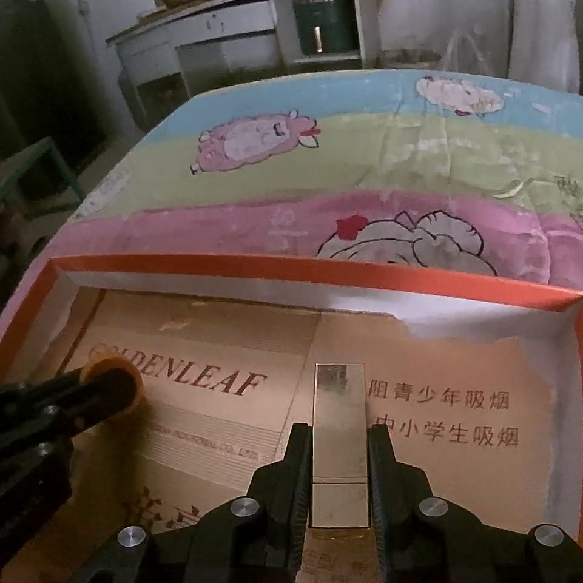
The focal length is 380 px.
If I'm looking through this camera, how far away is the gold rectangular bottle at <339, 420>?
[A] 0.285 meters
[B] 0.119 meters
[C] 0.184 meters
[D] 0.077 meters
[B] 0.119 meters
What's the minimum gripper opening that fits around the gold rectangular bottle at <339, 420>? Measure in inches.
0.7 inches
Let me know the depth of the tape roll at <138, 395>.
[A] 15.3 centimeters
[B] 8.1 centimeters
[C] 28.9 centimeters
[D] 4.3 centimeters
[A] 15.3 centimeters
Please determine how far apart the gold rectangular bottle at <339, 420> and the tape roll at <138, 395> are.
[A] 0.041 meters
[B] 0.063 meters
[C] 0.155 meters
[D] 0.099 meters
[D] 0.099 meters
